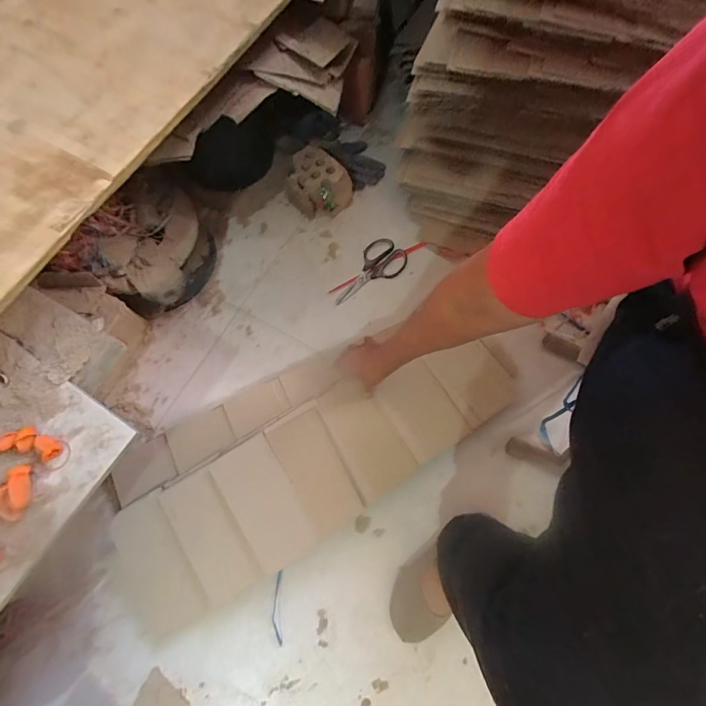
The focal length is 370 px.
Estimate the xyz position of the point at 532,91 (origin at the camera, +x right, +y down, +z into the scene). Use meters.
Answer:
(0.247, -0.360, 0.508)

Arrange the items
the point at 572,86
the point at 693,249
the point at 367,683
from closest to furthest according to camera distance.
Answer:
1. the point at 693,249
2. the point at 572,86
3. the point at 367,683

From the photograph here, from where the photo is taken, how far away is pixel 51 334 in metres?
0.503

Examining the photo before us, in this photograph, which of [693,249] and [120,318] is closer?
[693,249]

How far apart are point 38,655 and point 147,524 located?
0.794ft

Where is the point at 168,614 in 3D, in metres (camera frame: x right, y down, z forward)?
(-0.298, 0.422, 0.595)

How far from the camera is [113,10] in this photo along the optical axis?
1.701 ft

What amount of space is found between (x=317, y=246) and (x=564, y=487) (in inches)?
25.62

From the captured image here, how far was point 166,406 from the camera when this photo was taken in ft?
2.276

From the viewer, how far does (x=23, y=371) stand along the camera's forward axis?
0.475 metres

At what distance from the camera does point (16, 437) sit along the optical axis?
438 millimetres

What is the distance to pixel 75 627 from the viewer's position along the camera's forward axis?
1.926 ft

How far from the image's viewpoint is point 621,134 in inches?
7.35

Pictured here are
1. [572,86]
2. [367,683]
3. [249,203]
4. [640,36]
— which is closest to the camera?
[640,36]

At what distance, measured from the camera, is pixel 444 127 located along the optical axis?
2.164 feet

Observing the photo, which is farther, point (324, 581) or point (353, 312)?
point (353, 312)

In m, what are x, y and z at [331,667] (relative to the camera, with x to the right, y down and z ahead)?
(-0.033, 0.497, 0.582)

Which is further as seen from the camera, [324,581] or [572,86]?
[324,581]

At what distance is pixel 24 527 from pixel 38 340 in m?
0.234

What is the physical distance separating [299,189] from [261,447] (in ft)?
1.697

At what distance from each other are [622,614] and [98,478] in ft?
1.756

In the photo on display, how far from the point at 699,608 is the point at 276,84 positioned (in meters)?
0.800

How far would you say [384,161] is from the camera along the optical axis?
2.840 ft
